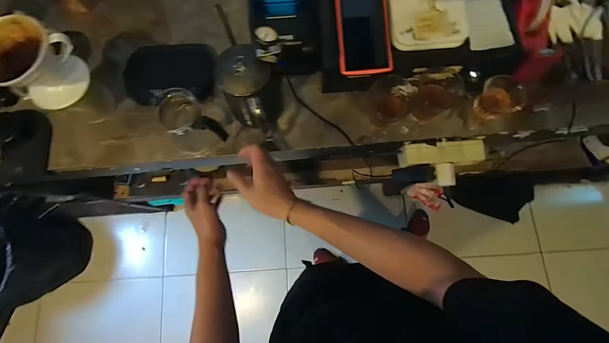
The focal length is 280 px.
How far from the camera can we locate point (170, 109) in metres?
0.49

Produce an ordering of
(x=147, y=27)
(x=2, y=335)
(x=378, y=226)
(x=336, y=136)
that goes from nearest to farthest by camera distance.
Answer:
1. (x=378, y=226)
2. (x=336, y=136)
3. (x=147, y=27)
4. (x=2, y=335)

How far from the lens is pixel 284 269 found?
4.283 ft

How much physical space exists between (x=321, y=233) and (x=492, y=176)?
120.2 centimetres

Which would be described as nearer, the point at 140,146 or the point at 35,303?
the point at 140,146

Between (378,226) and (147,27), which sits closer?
(378,226)

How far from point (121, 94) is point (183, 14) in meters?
0.22

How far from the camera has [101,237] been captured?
138.8cm

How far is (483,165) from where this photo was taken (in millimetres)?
1008

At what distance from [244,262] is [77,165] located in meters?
0.89

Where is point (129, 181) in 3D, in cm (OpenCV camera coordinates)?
(-60.2, 3.6, 98.1)

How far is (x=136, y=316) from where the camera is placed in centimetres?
138.6

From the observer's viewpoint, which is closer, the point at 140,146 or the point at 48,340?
the point at 140,146

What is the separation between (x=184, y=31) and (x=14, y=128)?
0.38 metres

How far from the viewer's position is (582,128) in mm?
537

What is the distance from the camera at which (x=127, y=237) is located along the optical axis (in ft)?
4.65

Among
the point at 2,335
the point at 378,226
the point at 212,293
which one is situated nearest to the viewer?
the point at 378,226

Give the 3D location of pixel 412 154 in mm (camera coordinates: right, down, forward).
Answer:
(214, -34, 561)

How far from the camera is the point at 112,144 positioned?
560 millimetres

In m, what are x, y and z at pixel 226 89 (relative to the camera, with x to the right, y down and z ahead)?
(-0.119, -0.126, 0.437)

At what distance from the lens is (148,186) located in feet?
3.22

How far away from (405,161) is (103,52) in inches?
26.14

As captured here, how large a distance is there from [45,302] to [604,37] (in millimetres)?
2086
